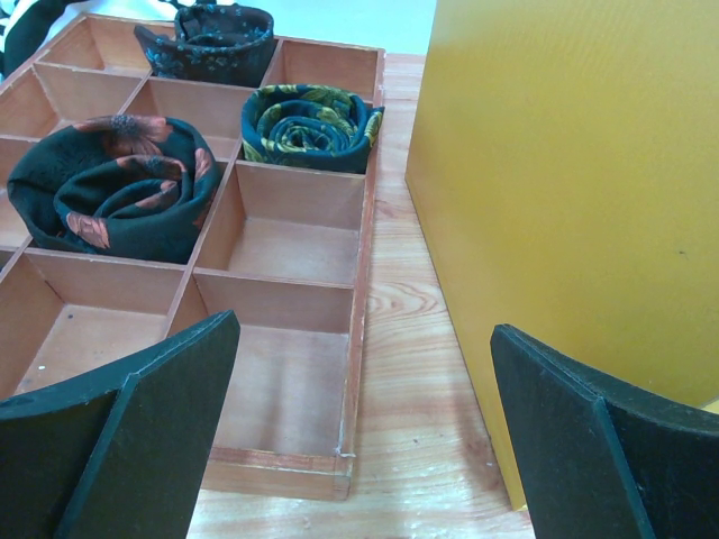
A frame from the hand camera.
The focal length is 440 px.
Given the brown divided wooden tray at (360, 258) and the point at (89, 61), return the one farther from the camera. point at (89, 61)
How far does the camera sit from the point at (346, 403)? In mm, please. 183
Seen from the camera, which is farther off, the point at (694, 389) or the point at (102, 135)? point at (102, 135)
